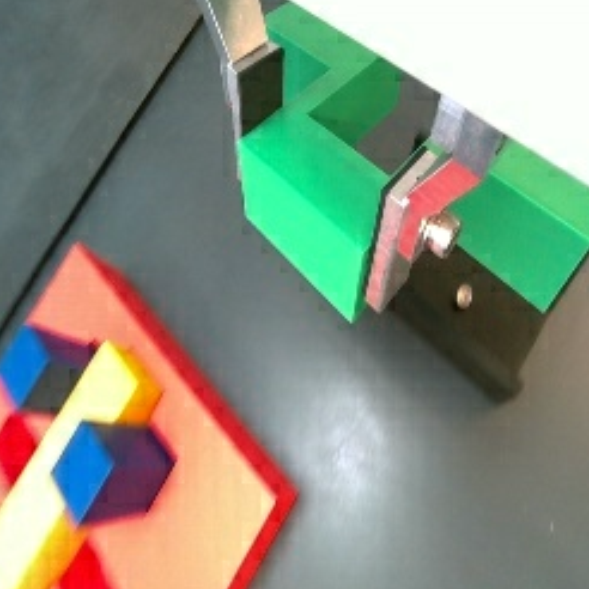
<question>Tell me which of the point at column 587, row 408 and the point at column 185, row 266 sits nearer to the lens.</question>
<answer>point at column 587, row 408</answer>
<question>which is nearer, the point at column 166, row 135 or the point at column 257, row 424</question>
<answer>point at column 257, row 424</answer>
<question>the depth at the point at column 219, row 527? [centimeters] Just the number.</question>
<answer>22.4</answer>
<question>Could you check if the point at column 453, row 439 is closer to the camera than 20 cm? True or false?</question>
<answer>False.</answer>
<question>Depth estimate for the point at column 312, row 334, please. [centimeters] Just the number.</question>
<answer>29.2</answer>
